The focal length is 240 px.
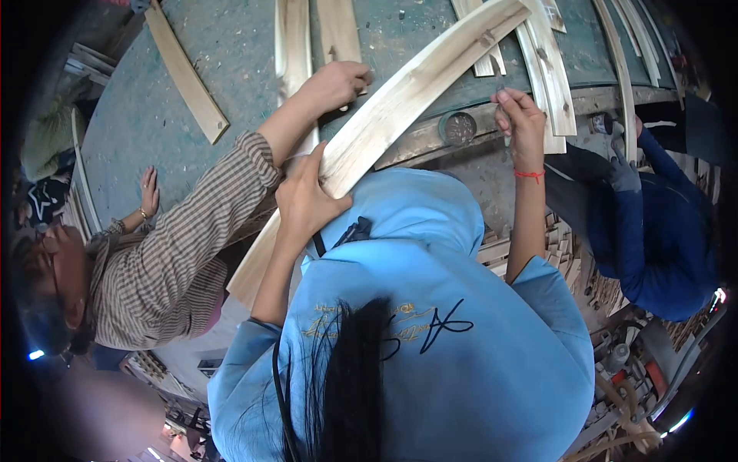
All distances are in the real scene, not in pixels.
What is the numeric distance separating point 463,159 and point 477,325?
122.2 centimetres

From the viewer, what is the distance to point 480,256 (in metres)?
1.061

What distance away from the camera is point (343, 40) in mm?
343

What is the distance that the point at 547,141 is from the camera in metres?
0.364

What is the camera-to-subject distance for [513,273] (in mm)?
348

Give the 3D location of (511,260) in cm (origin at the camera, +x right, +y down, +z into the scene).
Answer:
(23.2, 4.9, 35.5)

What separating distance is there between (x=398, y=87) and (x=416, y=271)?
258 mm

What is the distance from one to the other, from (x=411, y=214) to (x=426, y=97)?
0.585 ft

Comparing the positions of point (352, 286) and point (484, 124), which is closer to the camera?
point (352, 286)

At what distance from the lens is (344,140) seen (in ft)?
1.070

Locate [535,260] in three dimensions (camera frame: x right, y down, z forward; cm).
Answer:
(24.8, 4.4, 30.4)

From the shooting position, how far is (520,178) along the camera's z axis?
0.292 metres

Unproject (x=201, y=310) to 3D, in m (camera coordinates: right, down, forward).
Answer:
(-0.514, 0.232, 0.537)

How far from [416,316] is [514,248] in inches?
9.53

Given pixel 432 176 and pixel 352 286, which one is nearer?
pixel 352 286

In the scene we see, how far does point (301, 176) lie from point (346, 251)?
0.118m

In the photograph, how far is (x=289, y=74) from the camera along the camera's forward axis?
35.0 cm

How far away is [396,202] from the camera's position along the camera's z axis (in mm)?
367

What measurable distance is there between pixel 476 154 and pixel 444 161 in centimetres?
20.1

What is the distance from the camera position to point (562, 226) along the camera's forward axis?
1.302 meters
